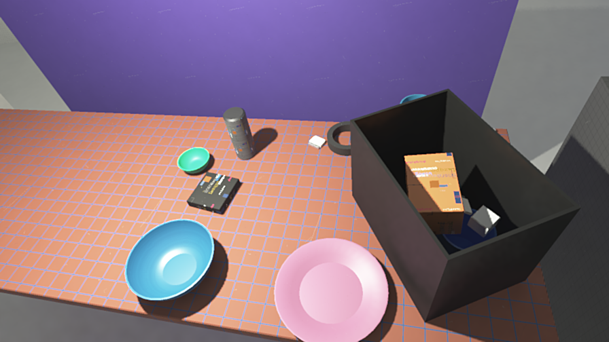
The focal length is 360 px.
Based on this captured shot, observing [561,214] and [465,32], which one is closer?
[561,214]

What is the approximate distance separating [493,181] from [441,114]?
16.5 cm

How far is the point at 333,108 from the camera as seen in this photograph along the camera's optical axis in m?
1.275

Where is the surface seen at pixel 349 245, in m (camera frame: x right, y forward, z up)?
(0.088, 0.706, -0.145)

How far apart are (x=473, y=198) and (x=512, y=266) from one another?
17.5 cm

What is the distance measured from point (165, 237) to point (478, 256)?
1.946 feet

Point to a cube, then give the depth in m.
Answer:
(483, 221), 0.586 m

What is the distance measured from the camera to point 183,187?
886 mm

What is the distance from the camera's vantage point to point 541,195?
0.533 m

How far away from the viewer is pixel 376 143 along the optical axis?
2.329ft

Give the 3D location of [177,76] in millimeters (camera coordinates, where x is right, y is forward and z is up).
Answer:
(-456, 1303, 341)

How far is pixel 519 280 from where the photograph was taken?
2.062 ft

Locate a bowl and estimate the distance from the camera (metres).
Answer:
[170,260], 0.749 metres

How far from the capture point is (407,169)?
2.083ft

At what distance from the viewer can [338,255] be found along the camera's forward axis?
2.316ft

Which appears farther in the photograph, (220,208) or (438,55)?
(438,55)

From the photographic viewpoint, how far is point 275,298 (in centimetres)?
64.9

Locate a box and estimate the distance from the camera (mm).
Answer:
[436,191], 591 mm

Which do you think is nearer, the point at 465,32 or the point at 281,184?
the point at 281,184

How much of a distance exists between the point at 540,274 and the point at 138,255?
0.758 m
